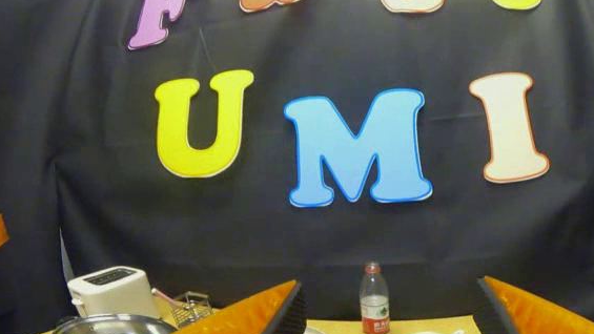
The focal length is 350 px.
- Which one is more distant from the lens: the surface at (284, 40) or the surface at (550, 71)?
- the surface at (284, 40)
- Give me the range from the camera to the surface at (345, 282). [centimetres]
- about 76.9cm
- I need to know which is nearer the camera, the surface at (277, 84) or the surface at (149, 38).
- the surface at (277, 84)
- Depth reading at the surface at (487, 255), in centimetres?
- about 66.5cm
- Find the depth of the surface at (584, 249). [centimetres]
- about 56.1cm
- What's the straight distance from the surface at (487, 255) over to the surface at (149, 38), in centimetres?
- about 123.3cm
